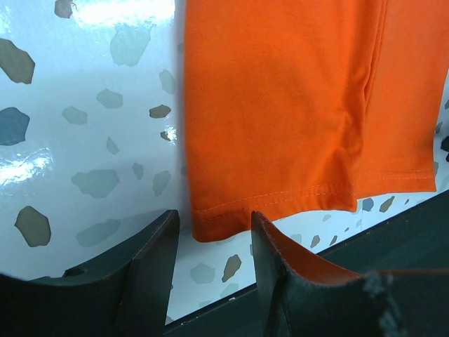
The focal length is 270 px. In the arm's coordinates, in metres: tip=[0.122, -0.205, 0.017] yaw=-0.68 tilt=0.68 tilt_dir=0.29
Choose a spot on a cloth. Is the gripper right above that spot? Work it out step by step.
Cloth: at (312, 97)
Spot straight below the gripper: (209, 211)
Gap right in the picture: about 0.065 m
Gap up in the picture: about 0.061 m
Picture right, in the arm's axes = (cos(yaw), sin(yaw)) = (cos(-0.68), sin(-0.68)) = (0.778, -0.629)
Picture up, in the arm's axes = (-sin(yaw), cos(yaw)) = (0.629, 0.778)
Move = gap right * picture right + gap up * picture up = 0.065 * (0.778, -0.629) + 0.061 * (0.629, 0.778) = (0.089, 0.007) m
Target = tip + move = (0.122, -0.205) + (0.089, 0.007) = (0.211, -0.198) m
Length of the move = sqrt(0.089^2 + 0.007^2) = 0.089 m
Lined up (within 0.02 m)? 0.089 >= 0.02, so no
